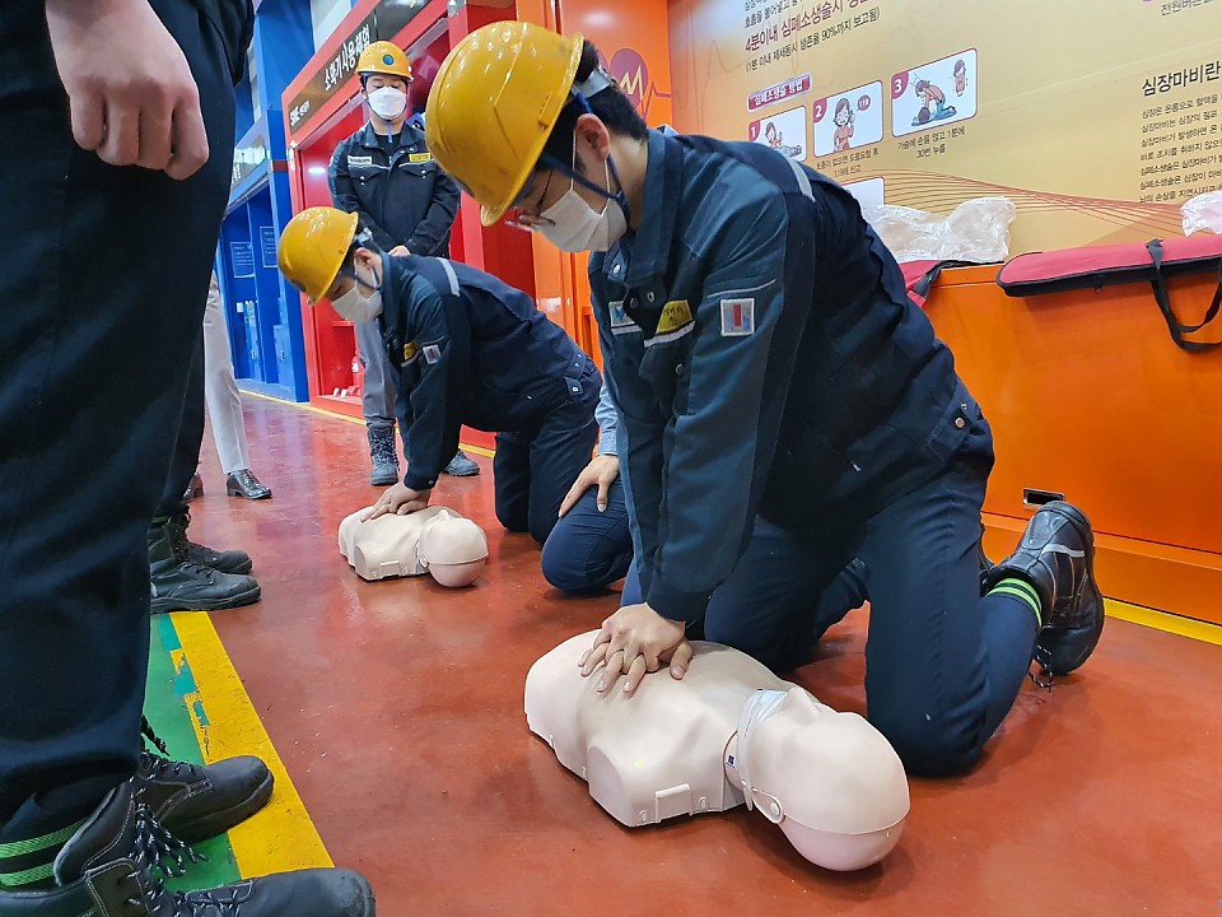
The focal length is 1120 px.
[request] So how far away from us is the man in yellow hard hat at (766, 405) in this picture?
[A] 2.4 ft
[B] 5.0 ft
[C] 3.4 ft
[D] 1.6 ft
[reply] B
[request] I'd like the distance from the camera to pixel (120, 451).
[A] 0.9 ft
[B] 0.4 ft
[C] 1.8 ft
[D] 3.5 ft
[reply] D
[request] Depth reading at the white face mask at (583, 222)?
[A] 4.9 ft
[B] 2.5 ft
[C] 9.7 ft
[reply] A
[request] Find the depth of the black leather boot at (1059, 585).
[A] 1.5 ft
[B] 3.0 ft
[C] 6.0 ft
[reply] C
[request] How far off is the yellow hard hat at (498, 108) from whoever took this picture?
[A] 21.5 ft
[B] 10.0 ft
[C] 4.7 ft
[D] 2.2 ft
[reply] C
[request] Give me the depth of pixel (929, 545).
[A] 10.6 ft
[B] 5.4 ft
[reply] B
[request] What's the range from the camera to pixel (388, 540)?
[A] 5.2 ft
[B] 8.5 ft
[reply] B
